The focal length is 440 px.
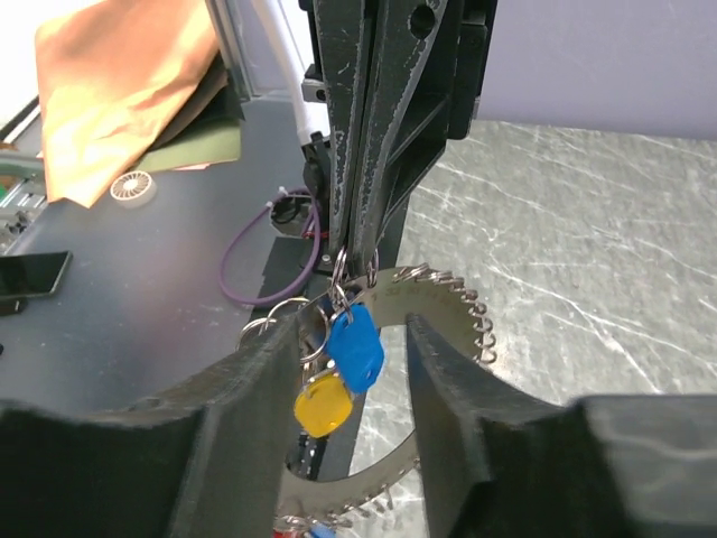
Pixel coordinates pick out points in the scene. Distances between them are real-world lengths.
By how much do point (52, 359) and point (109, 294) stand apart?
0.10 meters

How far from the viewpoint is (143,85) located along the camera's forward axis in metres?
0.75

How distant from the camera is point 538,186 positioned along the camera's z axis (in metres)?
0.64

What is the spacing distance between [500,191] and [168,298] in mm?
477

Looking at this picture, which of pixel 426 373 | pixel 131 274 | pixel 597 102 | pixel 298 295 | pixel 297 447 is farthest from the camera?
pixel 597 102

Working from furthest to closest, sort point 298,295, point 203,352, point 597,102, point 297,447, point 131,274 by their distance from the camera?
point 597,102 > point 131,274 > point 298,295 > point 203,352 > point 297,447

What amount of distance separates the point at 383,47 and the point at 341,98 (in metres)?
0.02

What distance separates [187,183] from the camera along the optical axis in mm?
678

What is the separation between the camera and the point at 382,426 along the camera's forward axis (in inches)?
17.78

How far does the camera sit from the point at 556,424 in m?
0.04

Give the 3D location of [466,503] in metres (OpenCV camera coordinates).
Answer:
(0.014, 0.033, 0.061)

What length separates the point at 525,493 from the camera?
4.1cm

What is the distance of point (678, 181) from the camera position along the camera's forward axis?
635 millimetres

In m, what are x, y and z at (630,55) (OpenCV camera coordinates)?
(0.388, -0.312, 0.642)

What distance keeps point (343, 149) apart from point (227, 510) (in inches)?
4.20

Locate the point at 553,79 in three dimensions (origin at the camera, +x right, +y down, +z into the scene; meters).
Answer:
(0.297, -0.298, 0.693)

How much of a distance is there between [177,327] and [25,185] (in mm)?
416

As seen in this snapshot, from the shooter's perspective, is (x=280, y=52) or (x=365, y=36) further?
(x=280, y=52)

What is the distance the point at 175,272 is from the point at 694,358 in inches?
24.62

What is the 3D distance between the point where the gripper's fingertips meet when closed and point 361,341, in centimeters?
1.3

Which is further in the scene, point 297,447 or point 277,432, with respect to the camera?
point 297,447

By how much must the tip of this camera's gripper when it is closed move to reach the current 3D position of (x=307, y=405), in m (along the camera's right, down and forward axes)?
(-0.017, 0.033, 0.015)

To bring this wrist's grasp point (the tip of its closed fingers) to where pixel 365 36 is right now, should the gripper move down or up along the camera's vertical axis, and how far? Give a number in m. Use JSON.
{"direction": "up", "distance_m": 0.090}

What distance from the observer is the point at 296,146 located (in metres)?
0.72

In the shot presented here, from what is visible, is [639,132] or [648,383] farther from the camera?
[639,132]

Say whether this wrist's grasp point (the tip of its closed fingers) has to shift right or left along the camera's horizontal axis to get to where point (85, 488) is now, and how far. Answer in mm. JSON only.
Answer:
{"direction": "left", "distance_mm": 21}

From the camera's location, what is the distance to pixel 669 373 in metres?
0.47
